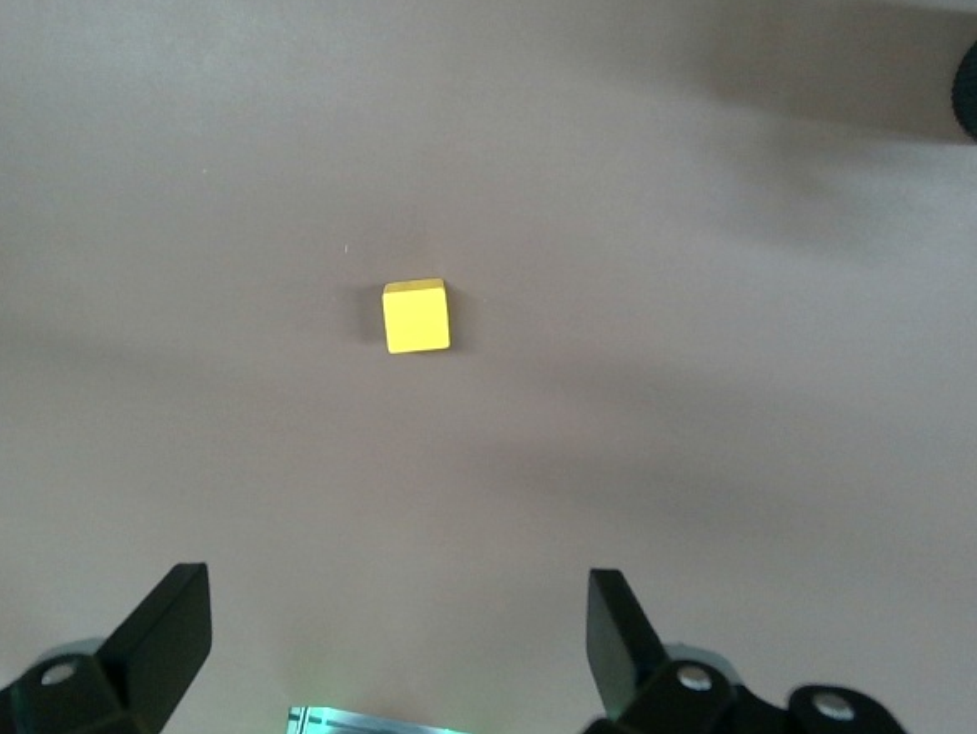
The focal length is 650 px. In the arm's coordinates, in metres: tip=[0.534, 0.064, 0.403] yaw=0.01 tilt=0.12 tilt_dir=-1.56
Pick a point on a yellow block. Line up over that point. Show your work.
Yellow block: at (415, 304)
Going straight down, the gripper lands at: (428, 319)
Gap right in the image ≈ -0.010 m
Gap up in the image ≈ 0.012 m
Image right, in the arm's axes = (cos(yaw), sin(yaw)) = (cos(0.01), sin(0.01)) = (1.000, 0.010)
Image up, in the arm's axes = (-sin(yaw), cos(yaw)) = (-0.010, 1.000)
Move = gap right · image right + gap up · image up = -0.010 · (1.000, 0.010) + 0.012 · (-0.010, 1.000) = (-0.010, 0.012) m
Goal = tip + move = (0.534, 0.064) + (-0.010, 0.012) = (0.524, 0.076) m
Distance to move = √((-0.010)² + 0.012²) = 0.016 m
Lined up before moving (within 0.02 m)? 0.016 < 0.02, so yes
